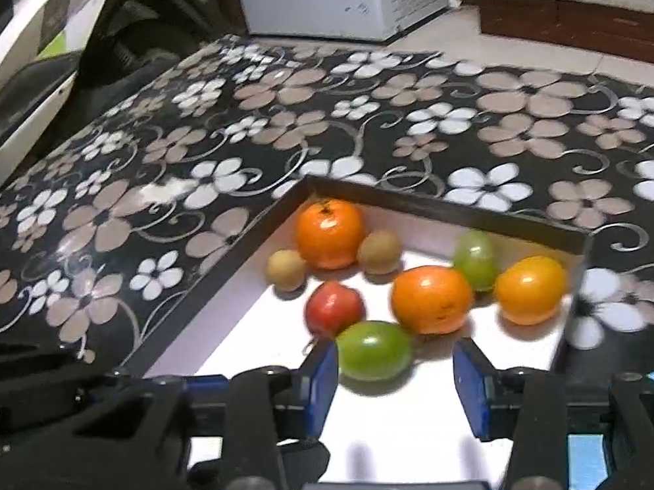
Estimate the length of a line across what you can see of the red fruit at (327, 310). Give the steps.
Physical size ≈ 3.0 cm
Endpoints: (306, 324), (357, 292)
Size in pixels = sqrt((357 - 306)^2 + (324 - 292)^2) = 60 px
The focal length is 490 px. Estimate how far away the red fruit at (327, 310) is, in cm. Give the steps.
Depth = focal length * physical size / size in pixels = 490 * 3.0 / 60 = 24.5 cm
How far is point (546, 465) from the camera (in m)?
0.063
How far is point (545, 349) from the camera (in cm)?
22.9
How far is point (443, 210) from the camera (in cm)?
26.7
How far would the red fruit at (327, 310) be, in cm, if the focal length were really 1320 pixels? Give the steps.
Depth = focal length * physical size / size in pixels = 1320 * 3.0 / 60 = 66.0 cm
